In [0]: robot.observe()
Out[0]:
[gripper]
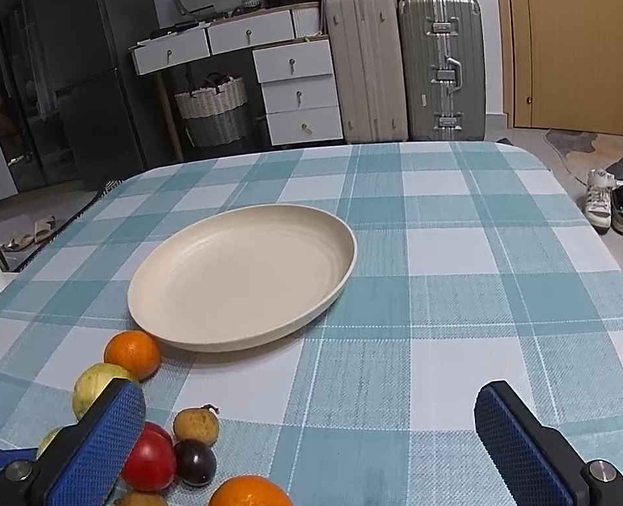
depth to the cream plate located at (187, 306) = 34.4 cm.
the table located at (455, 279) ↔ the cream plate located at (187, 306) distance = 23.6 cm.
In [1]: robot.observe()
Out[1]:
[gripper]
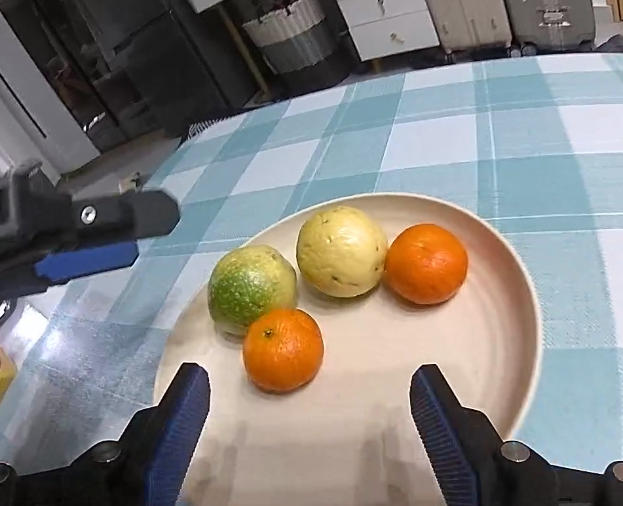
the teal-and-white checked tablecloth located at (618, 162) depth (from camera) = 21.7 cm.
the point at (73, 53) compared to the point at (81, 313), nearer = The point at (81, 313).
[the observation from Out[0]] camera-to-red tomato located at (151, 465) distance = 17.7 cm.
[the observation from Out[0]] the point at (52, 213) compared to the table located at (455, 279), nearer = The table located at (455, 279).
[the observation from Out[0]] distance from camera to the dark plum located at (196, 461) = 19.4 cm.
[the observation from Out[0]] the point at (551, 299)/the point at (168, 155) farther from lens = The point at (168, 155).
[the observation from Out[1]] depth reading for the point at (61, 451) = 24.1 cm.
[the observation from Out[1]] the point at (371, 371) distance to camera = 19.3 cm.
